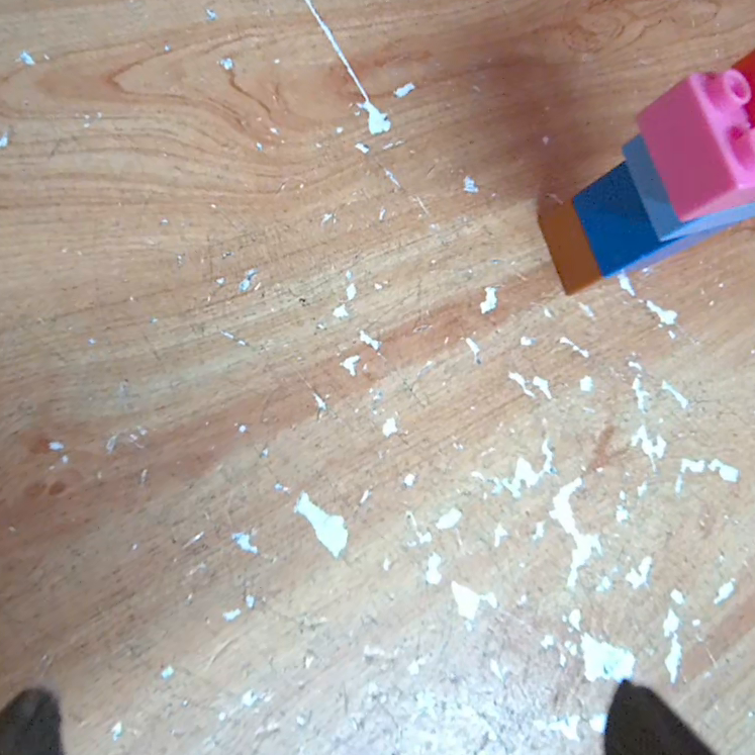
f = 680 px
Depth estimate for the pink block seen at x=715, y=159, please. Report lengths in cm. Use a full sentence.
The range from the camera to the pink block seen at x=715, y=159 is 18.0 cm.
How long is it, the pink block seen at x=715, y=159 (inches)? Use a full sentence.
Measured end to end, the pink block seen at x=715, y=159 is approximately 1.4 in.
